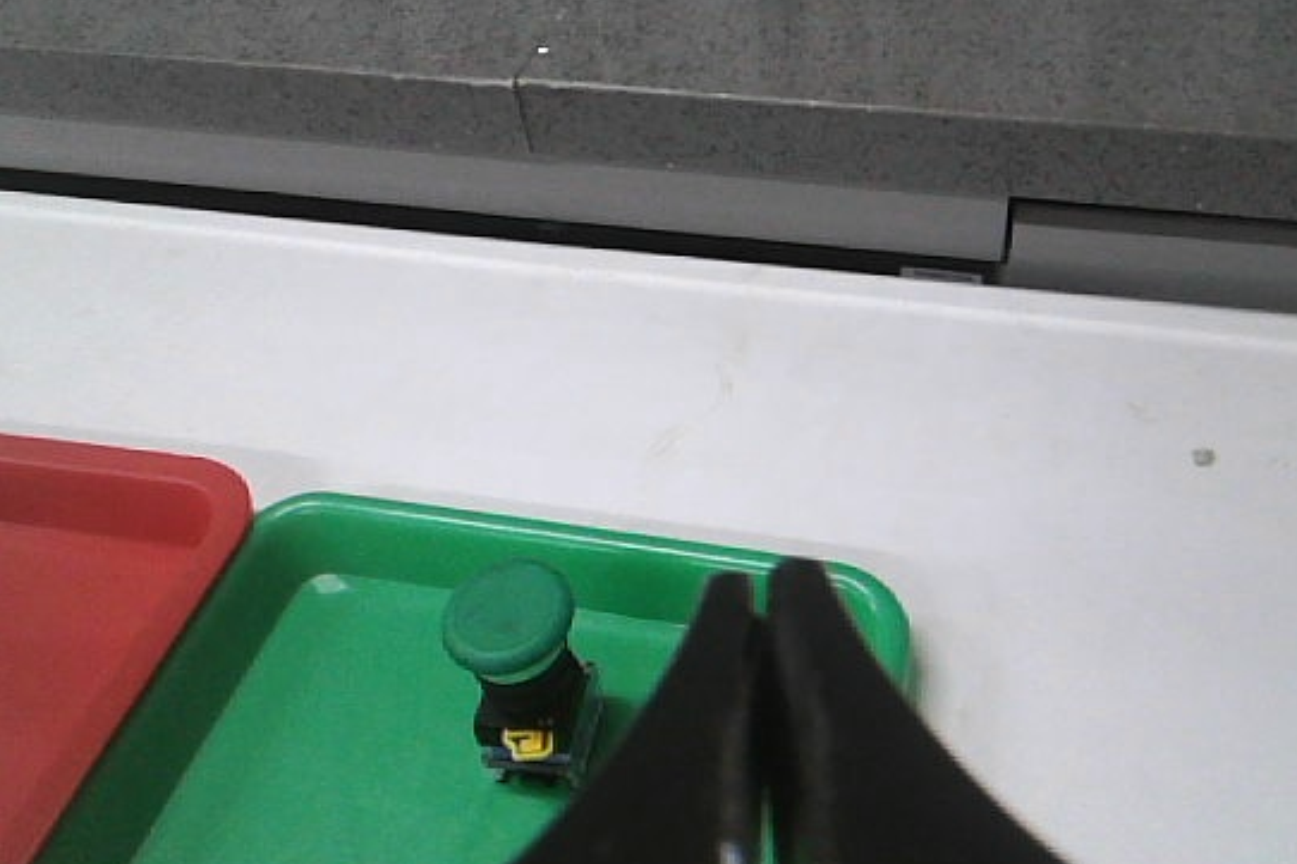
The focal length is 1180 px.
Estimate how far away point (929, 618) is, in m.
0.427
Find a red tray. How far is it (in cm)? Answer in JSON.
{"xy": [116, 537], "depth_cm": 46.9}
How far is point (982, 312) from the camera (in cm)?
54.6
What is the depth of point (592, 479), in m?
0.485
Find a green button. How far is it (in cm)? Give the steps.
Location: (508, 616)
Opposite edges: (443, 621), (570, 621)
Apparent size = 570 - 443 = 127 px
Actual size ≈ 3.7 cm
Depth = focal length * actual size / apparent size = 1180 * 3.7 / 127 = 34.4 cm
